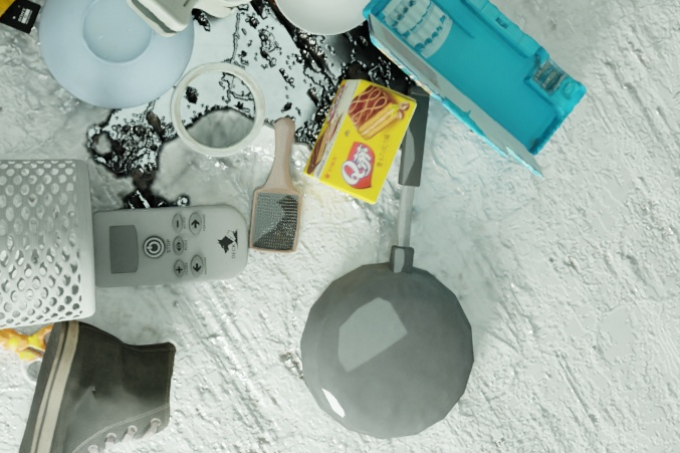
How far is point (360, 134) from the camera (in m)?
0.857
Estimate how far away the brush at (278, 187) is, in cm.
91.4
